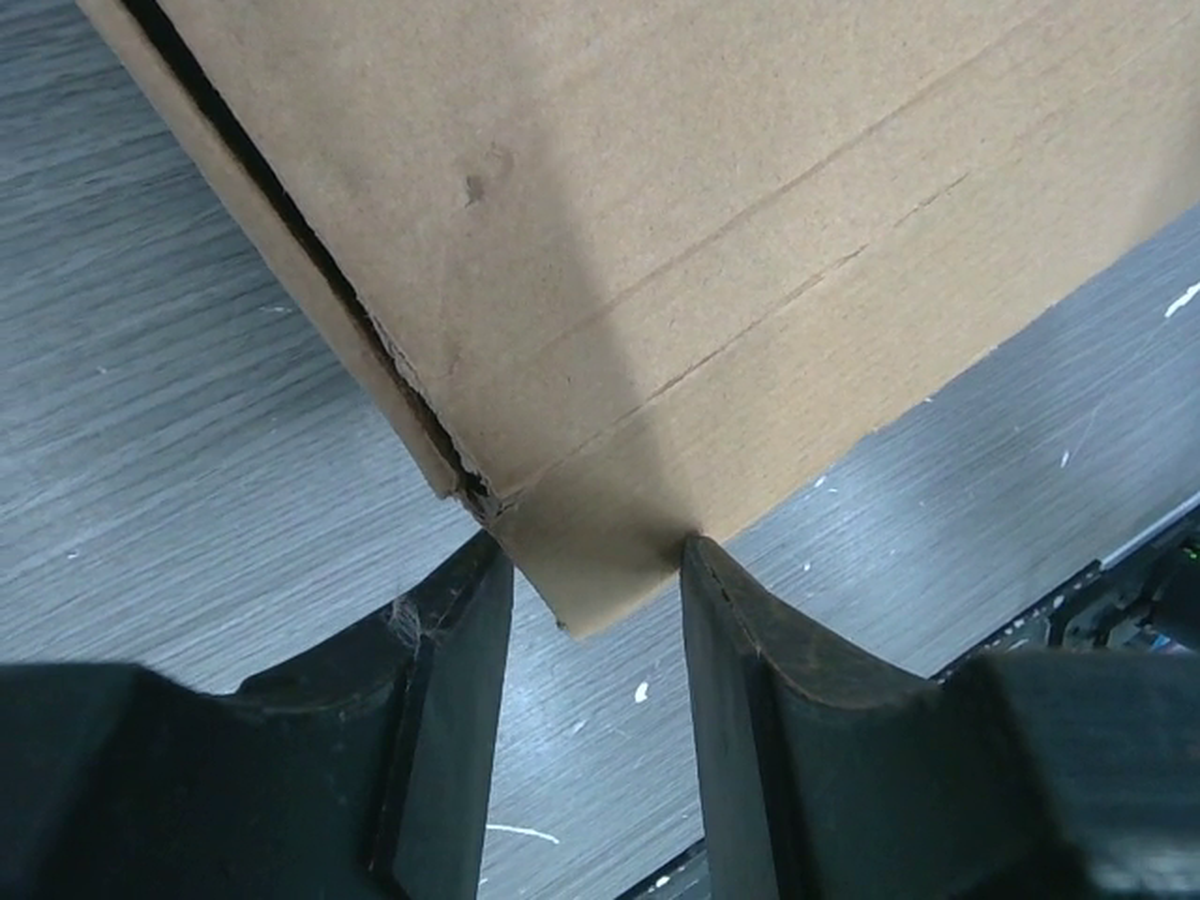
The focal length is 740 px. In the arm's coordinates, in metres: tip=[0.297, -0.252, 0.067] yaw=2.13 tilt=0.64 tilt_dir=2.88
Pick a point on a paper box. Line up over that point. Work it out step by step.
Paper box: at (715, 205)
Going straight down, the gripper lands at: (589, 536)
Gap right in the picture ≈ 0.014 m
Gap up in the picture ≈ 0.066 m
Picture right, in the arm's axes = (cos(yaw), sin(yaw)) = (cos(2.13), sin(2.13)) = (-0.531, 0.848)
Picture up, in the arm's axes = (-sin(yaw), cos(yaw)) = (-0.848, -0.531)
Move = gap right · picture right + gap up · picture up = 0.014 · (-0.531, 0.848) + 0.066 · (-0.848, -0.531) = (-0.063, -0.023) m
Target = tip + move = (0.297, -0.252) + (-0.063, -0.023) = (0.234, -0.275) m
Length of the move = √((-0.063)² + (-0.023)²) = 0.067 m
Lined up before moving (within 0.02 m)? 0.067 ≥ 0.02, so no
